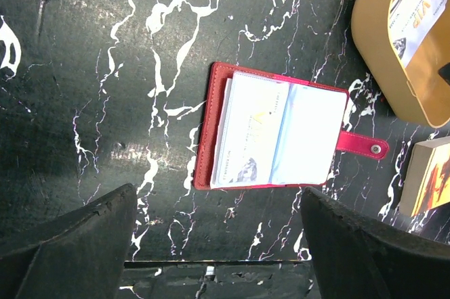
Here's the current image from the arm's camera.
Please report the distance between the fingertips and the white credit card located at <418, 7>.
That's about 268 mm.
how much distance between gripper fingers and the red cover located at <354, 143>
It's 222 mm.
